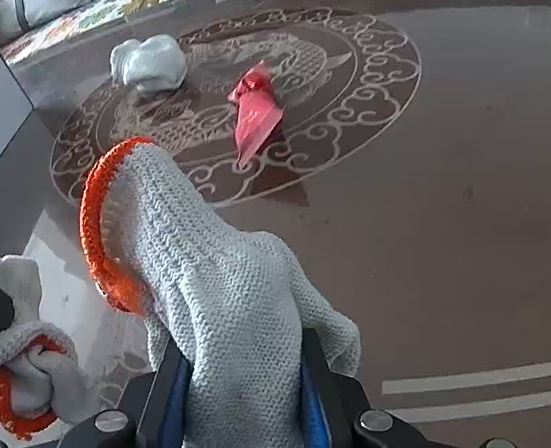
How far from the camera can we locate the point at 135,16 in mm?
648

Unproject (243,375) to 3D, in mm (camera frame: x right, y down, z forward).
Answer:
(-7, 36, 95)

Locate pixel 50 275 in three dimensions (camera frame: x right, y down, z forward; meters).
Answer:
(-0.159, 0.036, 0.266)

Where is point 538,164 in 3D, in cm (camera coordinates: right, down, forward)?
(16.6, -3.8, 22.4)

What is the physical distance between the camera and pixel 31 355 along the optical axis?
149 millimetres

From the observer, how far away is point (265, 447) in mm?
91

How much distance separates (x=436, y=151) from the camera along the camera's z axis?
9.92 inches

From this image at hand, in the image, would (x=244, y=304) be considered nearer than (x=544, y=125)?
Yes

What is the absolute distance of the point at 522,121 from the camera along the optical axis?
0.822 feet

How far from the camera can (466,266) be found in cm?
19.5

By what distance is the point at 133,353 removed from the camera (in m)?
0.209

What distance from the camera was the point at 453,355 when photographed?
0.554 ft

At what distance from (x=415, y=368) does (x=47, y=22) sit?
1644mm

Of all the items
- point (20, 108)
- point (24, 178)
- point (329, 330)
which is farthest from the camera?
point (20, 108)

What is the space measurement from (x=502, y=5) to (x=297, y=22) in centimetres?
23.7

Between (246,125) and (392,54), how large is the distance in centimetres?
16.7

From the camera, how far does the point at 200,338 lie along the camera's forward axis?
0.097m

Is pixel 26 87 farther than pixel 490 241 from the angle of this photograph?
Yes

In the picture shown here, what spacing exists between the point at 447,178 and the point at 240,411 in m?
0.194

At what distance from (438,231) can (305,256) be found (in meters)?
0.074

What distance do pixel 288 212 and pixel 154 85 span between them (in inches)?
8.94

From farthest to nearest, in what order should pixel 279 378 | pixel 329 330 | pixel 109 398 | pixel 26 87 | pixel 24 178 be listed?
pixel 26 87 > pixel 24 178 > pixel 109 398 > pixel 329 330 > pixel 279 378

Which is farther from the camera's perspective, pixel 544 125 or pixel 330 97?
pixel 330 97
